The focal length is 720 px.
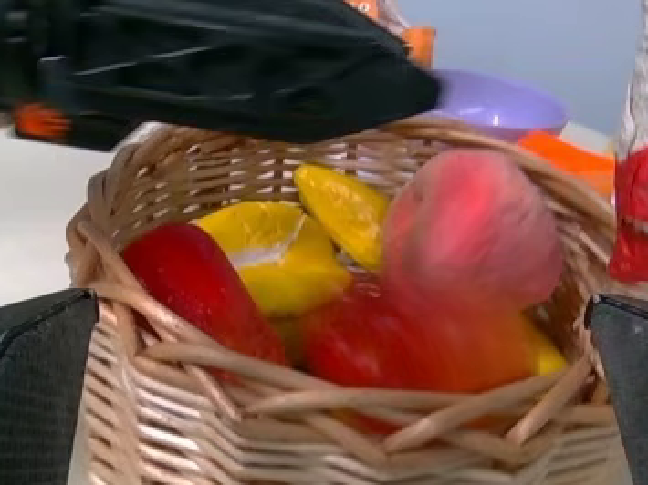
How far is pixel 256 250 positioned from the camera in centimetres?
29.2

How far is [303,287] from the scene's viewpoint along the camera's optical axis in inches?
11.23

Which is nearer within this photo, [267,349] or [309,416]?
[309,416]

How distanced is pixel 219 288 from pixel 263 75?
0.102 meters

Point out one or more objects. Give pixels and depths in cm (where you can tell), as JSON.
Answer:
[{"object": "red-orange fruit", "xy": [404, 343]}, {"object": "peach", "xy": [468, 236], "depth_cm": 24.1}]

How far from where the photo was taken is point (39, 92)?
15.4cm

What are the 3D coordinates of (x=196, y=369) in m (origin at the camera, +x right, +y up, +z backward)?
(-0.031, -0.031, -0.170)

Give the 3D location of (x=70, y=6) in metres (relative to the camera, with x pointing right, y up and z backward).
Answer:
(-0.051, 0.047, -0.143)

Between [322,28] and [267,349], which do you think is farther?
[267,349]

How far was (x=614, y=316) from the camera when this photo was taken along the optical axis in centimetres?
10.1

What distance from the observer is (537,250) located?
244mm

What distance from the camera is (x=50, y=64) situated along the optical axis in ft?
0.487

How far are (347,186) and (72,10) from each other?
0.177 meters

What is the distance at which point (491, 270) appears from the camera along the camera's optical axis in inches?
9.44

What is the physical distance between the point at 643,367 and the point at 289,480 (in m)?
0.105

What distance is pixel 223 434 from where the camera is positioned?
17.5 centimetres

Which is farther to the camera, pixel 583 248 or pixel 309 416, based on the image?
pixel 583 248
